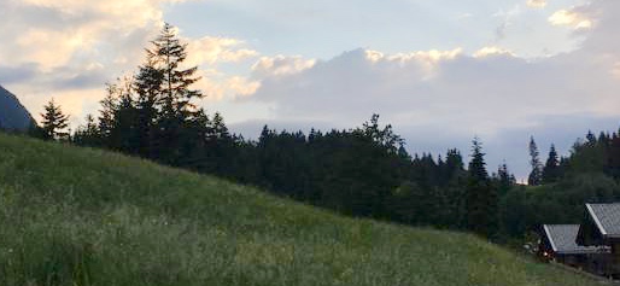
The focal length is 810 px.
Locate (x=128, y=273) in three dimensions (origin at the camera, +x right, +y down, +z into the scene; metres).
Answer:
(-1.93, 1.39, 8.57)

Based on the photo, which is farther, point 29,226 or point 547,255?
point 547,255

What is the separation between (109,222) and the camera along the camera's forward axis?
13.0 metres

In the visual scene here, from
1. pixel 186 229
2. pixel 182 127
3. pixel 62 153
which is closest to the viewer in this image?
pixel 186 229

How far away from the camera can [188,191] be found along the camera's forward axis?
29.0m

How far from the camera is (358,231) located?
29236 millimetres

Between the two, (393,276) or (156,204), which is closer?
(393,276)

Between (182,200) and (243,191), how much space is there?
223 inches

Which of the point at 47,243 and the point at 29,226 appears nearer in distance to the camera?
the point at 47,243

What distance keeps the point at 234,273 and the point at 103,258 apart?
2.18 metres

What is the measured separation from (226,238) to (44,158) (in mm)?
13629

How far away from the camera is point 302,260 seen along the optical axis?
14.1 meters

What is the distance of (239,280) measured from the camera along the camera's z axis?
10.1 meters

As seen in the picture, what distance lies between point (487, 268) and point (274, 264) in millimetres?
12399

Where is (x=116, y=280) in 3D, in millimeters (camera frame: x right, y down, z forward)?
(-1958, 1396, 8151)

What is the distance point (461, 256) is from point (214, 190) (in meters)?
9.25

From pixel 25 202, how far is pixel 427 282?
10.2 meters

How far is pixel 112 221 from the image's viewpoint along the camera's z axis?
1401 centimetres

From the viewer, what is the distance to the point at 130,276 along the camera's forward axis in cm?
854

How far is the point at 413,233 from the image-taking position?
109 feet

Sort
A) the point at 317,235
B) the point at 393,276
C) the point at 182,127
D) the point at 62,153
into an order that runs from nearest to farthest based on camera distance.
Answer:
the point at 393,276 → the point at 317,235 → the point at 62,153 → the point at 182,127

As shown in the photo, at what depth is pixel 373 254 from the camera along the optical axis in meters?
19.5

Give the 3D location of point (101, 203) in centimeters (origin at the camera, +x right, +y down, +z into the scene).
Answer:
(-609, 179, 2343)
